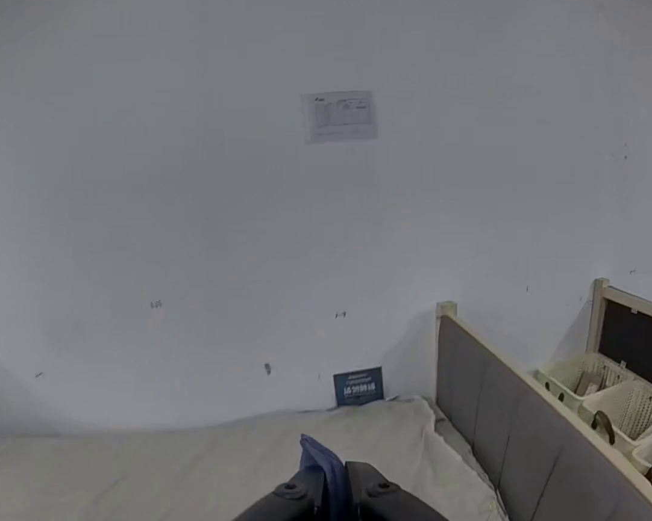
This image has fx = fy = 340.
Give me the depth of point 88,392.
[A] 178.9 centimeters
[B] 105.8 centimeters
B
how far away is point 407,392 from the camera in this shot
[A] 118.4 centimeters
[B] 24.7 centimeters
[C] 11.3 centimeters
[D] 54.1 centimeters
A
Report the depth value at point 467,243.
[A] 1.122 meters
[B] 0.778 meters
A
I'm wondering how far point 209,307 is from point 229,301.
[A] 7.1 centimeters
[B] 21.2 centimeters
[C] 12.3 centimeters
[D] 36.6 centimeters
A
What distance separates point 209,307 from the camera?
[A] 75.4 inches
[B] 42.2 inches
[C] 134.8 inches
B
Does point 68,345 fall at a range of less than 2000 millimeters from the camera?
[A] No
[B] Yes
B
